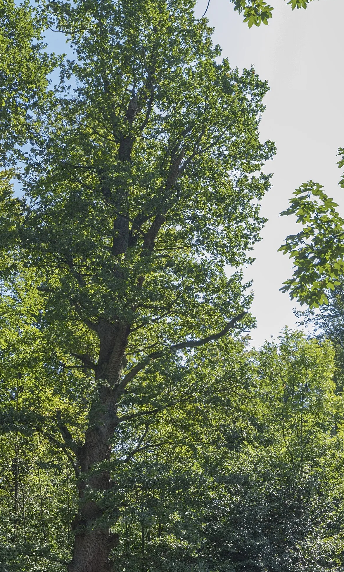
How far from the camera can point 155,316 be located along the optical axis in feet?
52.5

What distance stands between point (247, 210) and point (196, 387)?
4.82 meters

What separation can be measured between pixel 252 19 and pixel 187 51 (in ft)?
30.4

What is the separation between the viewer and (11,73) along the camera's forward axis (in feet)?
45.3

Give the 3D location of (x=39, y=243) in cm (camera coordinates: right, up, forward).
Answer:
(-292, 94, 1398)

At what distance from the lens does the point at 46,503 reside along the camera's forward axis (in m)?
19.7

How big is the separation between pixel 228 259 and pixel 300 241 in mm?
9256

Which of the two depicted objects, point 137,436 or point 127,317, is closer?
point 127,317

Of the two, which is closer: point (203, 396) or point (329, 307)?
point (203, 396)

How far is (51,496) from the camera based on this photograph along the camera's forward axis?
64.2 feet

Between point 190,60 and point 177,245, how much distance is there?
15.8 feet

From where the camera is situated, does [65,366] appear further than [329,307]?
No

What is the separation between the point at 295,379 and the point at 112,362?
6.73 metres

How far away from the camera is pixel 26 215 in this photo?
1506 centimetres

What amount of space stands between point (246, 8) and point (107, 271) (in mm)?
7881

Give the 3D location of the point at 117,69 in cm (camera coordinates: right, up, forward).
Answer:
(-138, 548, 1574)

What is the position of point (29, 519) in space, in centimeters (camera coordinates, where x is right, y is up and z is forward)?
(-421, -688, 1889)

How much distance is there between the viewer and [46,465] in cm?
1407

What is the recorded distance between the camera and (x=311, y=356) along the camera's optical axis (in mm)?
20823

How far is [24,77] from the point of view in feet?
46.0

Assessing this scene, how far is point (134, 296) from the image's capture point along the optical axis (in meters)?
13.7

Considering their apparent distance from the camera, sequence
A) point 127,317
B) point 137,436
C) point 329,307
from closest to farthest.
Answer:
point 127,317, point 137,436, point 329,307

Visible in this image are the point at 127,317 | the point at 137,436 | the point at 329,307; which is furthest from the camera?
the point at 329,307
